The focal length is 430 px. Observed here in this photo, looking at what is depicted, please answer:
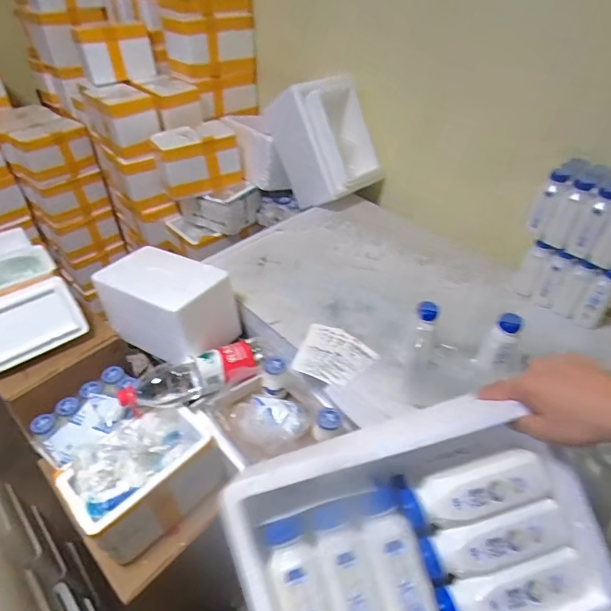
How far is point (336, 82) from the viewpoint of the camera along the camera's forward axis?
3.847 feet

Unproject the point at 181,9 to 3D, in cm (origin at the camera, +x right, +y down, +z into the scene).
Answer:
(-39.1, -93.5, 134.9)

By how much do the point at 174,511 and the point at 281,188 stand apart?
1.004 meters

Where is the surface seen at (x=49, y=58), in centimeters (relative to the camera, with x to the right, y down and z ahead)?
(-97.6, -94.3, 163.0)

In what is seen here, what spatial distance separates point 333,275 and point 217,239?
55.8 centimetres

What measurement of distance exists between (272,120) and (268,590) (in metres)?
1.213

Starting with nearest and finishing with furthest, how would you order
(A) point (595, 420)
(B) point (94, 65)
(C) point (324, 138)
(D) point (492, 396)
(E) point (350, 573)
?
(A) point (595, 420), (E) point (350, 573), (D) point (492, 396), (C) point (324, 138), (B) point (94, 65)

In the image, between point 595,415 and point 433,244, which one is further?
point 433,244

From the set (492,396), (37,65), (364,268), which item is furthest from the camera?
(37,65)

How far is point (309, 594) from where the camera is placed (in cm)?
41.3

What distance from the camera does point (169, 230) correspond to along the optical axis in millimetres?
1514

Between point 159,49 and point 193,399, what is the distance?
4.167 feet

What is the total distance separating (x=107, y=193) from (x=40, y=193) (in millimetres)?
246

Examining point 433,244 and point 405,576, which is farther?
point 433,244

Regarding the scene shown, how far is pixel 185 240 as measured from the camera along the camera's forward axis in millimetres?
1472

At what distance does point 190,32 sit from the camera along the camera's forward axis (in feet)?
4.523

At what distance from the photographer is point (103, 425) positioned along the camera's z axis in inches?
34.30

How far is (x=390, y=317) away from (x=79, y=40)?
4.317ft

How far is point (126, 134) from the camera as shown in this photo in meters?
1.372

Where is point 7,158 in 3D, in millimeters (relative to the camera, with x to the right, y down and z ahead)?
(-1173, -579, 1683)

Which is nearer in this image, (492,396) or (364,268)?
(492,396)

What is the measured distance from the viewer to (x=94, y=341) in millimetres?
989

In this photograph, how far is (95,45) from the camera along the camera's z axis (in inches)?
53.08
